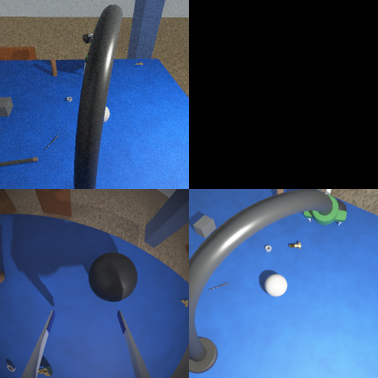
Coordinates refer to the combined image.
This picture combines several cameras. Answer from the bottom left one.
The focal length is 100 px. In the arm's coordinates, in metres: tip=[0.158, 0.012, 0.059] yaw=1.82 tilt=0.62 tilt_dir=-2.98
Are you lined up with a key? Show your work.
Key: pixel (185, 302)
Going straight down, the gripper lands at: (85, 311)
Offset right in the image ≈ 0.274 m
Offset up in the image ≈ -0.005 m, after correcting for the viewing angle (in raw pixels, the point is above the landing spot)
Image right, in the arm's axes = (cos(yaw), sin(yaw)) = (cos(1.82), sin(1.82)) = (-0.247, 0.969)
Image up, in the arm's axes = (-sin(yaw), cos(yaw)) = (-0.969, -0.247)
Move = offset right × image right + offset up × image up = 0.274 × (-0.247, 0.969) + (-0.005) × (-0.969, -0.247) = (-0.063, 0.267) m
Goal = tip + move = (0.158, 0.012) + (-0.063, 0.267) = (0.095, 0.279) m
Length of the move = √((-0.063)² + 0.267²) = 0.274 m
Lined up (within 0.02 m)? 0.274 ≥ 0.02, so no
